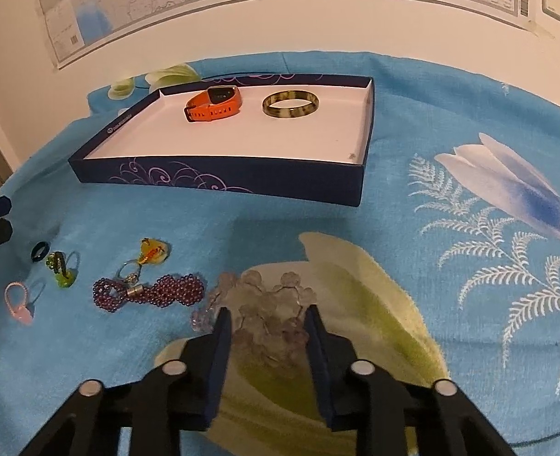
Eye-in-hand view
Give me the range from the camera to the navy box at pixel column 218, row 184. Give it in mm.
199 millimetres.
distance camera the blue floral cloth at pixel column 425, row 251
Give it in mm.
146 millimetres.
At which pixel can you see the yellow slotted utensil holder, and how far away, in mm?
I can't answer that: there isn't a yellow slotted utensil holder in the photo.
